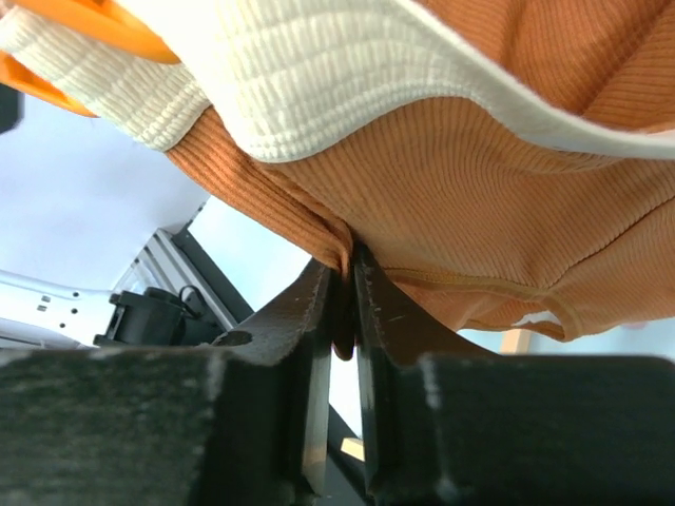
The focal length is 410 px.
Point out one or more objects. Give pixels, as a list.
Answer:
- garment [475, 190]

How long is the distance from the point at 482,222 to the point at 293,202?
66mm

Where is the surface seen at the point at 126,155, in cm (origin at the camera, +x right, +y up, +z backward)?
(-34.0, 17.4, -63.1)

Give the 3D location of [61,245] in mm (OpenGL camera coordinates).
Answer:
(-431, 35, -620)

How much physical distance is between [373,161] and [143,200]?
0.66 m

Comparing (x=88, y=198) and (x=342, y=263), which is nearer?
(x=342, y=263)

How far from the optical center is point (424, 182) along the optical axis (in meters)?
0.12

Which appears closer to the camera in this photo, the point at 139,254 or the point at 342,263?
the point at 342,263

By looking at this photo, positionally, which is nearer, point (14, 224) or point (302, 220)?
point (302, 220)

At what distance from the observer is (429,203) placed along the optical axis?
0.416 ft

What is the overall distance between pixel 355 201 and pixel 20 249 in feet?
2.20

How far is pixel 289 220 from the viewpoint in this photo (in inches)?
4.44

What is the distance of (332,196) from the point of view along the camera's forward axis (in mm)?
111

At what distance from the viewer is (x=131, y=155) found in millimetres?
635

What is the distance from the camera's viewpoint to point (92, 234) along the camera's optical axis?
0.64 meters

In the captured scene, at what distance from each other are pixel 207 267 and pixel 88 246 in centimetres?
18.4

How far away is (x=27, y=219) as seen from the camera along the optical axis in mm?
583

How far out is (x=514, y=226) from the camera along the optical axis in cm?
14.4
